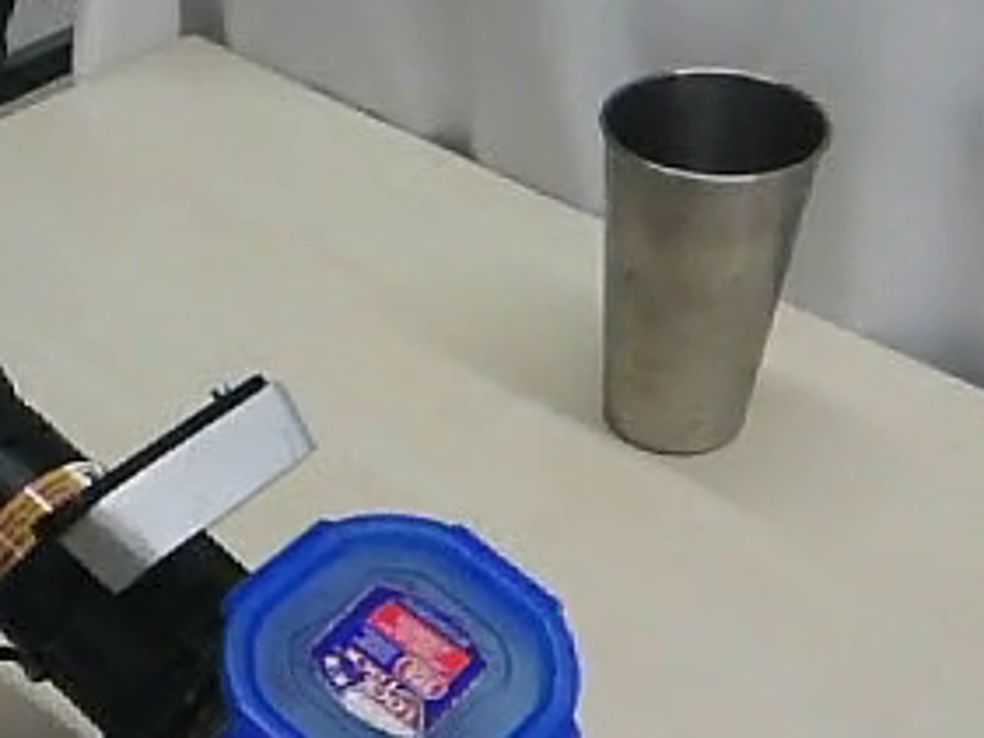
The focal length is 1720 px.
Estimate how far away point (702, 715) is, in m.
0.63
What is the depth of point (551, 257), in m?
0.87
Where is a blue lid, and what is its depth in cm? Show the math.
Location: (393, 648)
Opposite edges: (225, 673), (579, 673)
Span in pixels = 579 - 225 = 354 px
Real span: about 8.3 cm
Depth = focal length * real span / span in pixels = 1720 * 8.3 / 354 = 40.3 cm
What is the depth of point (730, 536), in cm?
70.7
